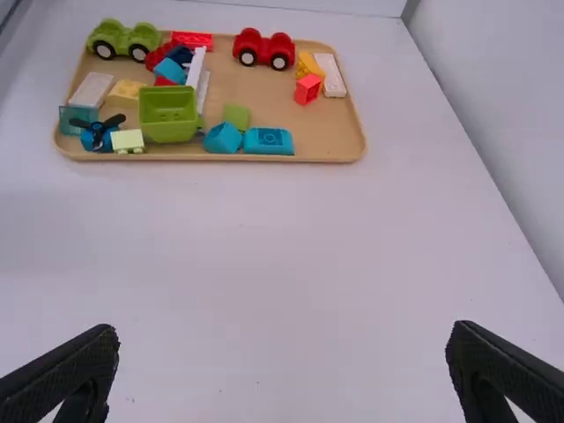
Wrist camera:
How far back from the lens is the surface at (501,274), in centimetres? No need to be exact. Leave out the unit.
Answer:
39
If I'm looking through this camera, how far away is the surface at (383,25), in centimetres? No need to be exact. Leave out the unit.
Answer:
68
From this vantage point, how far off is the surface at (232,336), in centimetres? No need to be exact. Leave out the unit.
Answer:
31
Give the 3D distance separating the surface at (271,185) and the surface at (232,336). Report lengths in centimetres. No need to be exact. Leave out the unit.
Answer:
18
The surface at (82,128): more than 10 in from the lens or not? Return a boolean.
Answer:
True
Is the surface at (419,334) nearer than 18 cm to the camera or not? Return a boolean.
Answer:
False
